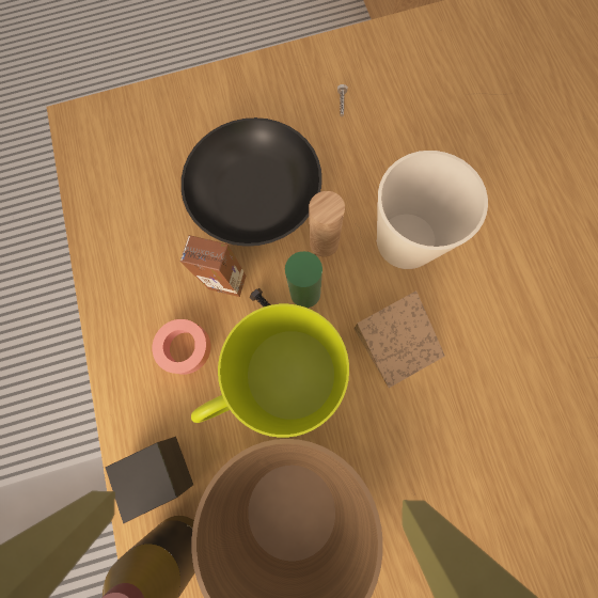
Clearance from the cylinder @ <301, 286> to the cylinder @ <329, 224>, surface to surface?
2.8cm.
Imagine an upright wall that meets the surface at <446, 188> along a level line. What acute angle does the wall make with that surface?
8°.
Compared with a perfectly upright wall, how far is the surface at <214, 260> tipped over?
90°.
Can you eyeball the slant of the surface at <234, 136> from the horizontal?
52°.
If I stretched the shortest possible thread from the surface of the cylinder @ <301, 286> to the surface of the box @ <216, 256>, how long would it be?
5.0cm.
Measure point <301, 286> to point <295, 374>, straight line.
10.7cm.
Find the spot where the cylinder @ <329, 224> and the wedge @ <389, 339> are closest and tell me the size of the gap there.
8.0cm.
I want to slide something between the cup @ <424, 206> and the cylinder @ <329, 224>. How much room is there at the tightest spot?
2.8cm.
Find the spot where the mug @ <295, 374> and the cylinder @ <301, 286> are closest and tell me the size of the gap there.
2.0cm.
